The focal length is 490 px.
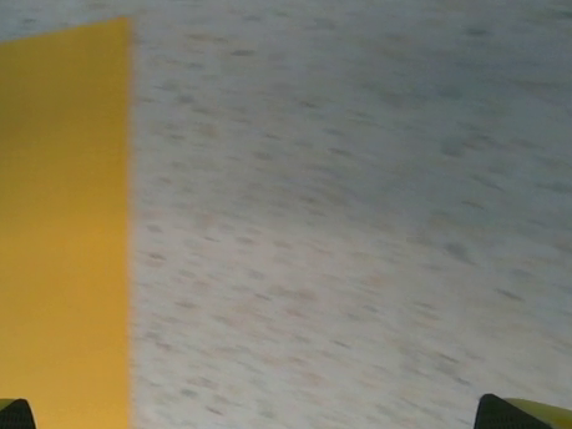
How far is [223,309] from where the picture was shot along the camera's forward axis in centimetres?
18.0

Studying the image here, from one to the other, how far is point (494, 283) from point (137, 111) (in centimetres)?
14.4

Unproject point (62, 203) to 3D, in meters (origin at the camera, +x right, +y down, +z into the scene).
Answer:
(-0.097, -0.005, 0.205)

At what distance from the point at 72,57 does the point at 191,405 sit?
153mm

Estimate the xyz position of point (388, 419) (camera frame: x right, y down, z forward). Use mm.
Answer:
(34, 68, 160)

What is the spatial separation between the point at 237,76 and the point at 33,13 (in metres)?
0.11

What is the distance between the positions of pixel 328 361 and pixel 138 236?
8.8 centimetres

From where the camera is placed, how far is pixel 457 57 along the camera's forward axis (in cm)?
16.0

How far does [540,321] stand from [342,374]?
0.06 meters

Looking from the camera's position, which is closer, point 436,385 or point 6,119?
point 436,385

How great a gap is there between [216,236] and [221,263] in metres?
0.01

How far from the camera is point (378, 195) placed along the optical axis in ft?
0.54

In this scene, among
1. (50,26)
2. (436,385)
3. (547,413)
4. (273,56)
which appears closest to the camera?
(547,413)

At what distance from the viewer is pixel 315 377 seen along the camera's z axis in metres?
0.17

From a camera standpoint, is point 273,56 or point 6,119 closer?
point 273,56

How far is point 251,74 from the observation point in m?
0.18

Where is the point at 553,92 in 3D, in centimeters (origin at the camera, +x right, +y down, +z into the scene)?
(7.9, -3.6, 15.1)

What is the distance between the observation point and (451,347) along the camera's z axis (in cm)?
15.6

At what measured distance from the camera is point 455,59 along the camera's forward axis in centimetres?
16.0

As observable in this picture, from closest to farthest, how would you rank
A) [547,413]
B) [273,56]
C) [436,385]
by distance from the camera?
[547,413] < [436,385] < [273,56]

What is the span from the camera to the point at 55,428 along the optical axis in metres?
0.20

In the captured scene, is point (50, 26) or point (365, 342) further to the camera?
point (50, 26)

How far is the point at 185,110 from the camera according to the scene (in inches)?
7.40
